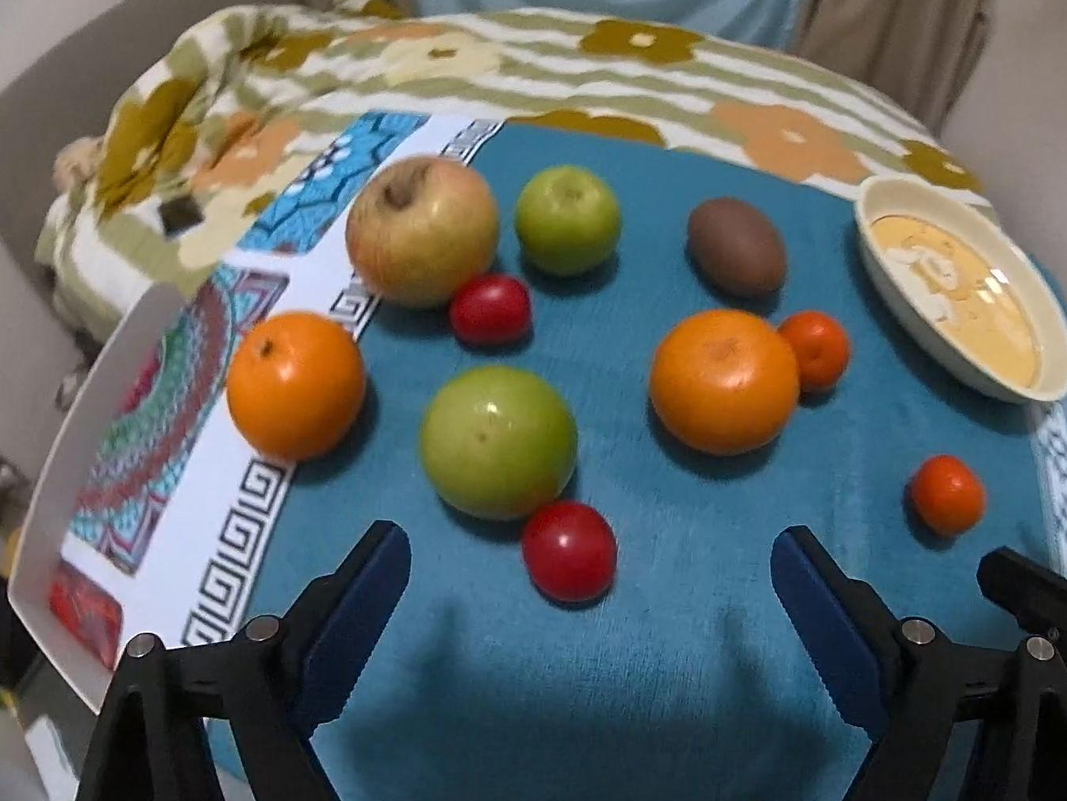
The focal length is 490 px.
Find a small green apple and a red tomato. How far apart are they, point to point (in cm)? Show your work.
Small green apple: at (567, 219), depth ≈ 20.8 cm
Red tomato: at (569, 550), depth ≈ 14.8 cm
Offset across the image ≈ 12.7 cm
Depth offset = 20.8 − 14.8 = 6.0 cm
Straight-line distance = √(offset across the image² + depth offset²) = √(12.7² + 6.0²) = 14.0 cm
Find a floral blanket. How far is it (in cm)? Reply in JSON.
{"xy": [516, 68], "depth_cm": 79.8}
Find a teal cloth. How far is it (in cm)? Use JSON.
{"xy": [636, 662], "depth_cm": 15.2}
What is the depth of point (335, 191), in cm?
27.4
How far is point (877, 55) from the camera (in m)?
1.00
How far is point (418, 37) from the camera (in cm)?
82.8
